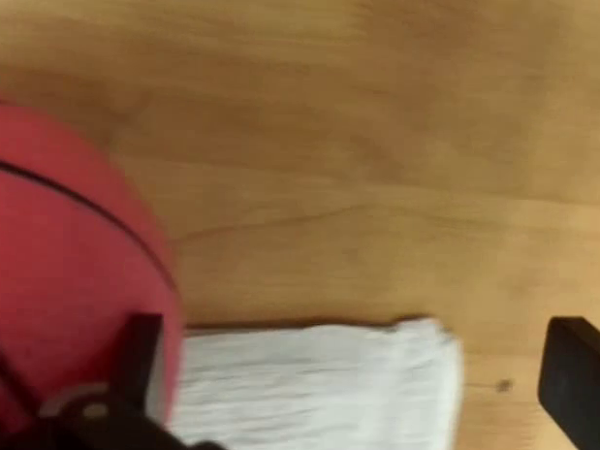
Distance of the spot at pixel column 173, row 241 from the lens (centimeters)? 23.4 cm
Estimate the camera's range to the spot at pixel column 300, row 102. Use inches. 9.2 in
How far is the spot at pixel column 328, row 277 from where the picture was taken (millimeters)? 255 mm
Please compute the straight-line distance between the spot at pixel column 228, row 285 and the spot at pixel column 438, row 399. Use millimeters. 95 mm
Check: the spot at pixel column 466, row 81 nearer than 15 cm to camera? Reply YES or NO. NO
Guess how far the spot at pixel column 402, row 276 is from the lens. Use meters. 0.264 m
